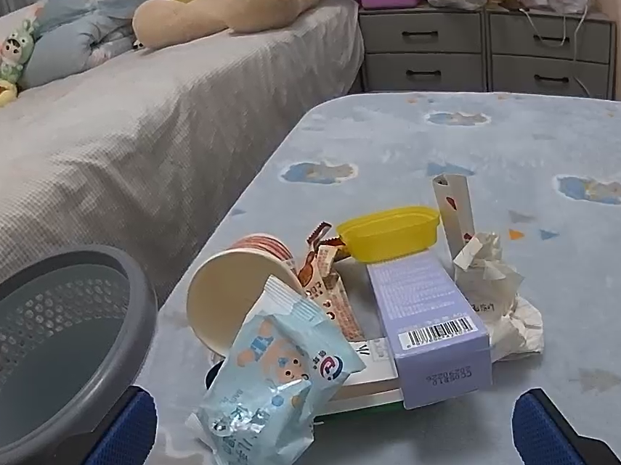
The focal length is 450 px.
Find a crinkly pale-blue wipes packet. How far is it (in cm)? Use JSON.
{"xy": [288, 362], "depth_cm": 21.8}
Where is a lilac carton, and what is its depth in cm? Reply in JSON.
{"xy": [437, 339], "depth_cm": 19.3}
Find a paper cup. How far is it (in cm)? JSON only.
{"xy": [227, 283], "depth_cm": 25.3}
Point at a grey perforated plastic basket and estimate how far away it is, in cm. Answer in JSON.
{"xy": [70, 323], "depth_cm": 45.0}
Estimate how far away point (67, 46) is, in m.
1.270
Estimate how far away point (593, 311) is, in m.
0.278
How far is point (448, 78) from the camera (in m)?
1.502
